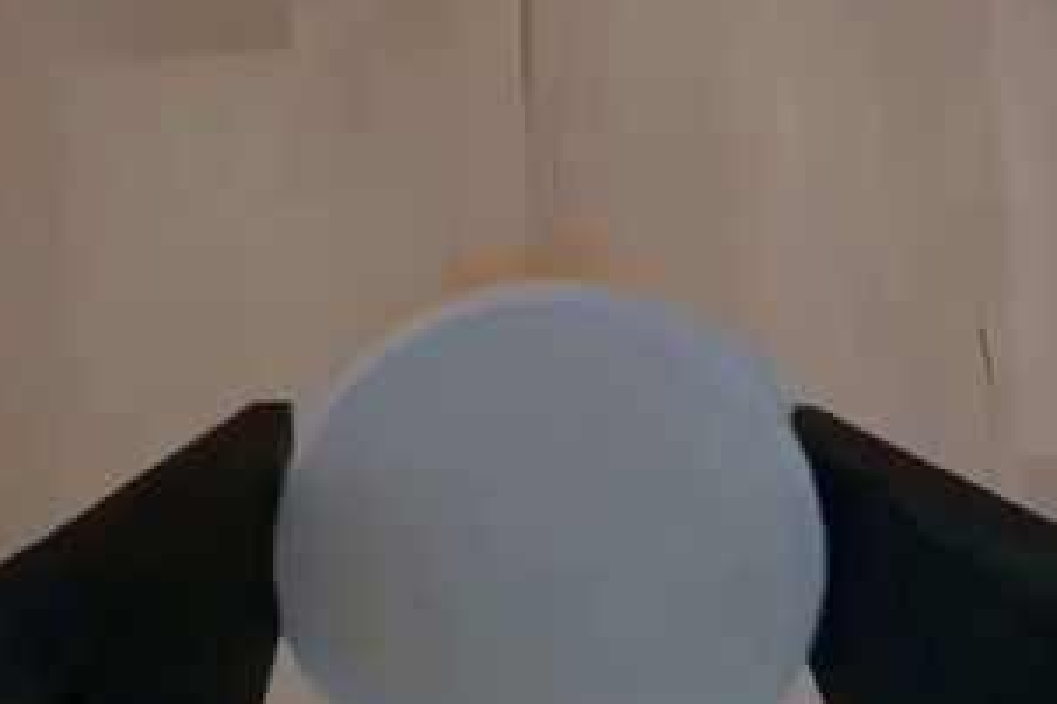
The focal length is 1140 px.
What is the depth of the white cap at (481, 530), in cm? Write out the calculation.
True size ≈ 4.2 cm
Endpoints: (288, 475), (813, 626)
Size in the image = √((813 - 288)² + (626 - 475)²) = 546 px
Depth = focal length × true size / size in the image = 1140 × 4.2 / 546 = 8.8 cm
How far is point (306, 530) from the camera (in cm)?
8.7
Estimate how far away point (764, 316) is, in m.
0.218
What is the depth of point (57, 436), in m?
0.223
